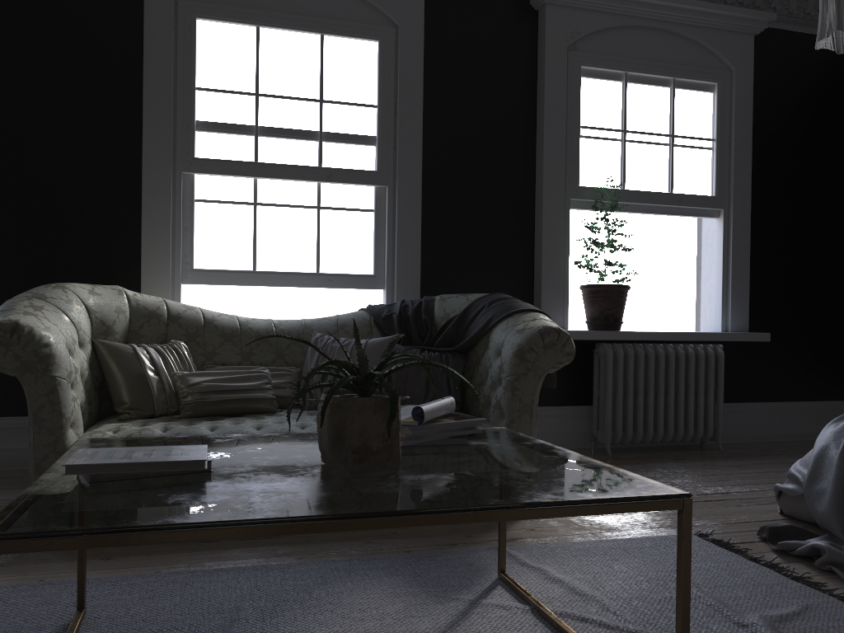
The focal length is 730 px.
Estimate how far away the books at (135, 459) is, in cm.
176.3
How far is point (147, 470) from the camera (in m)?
1.812
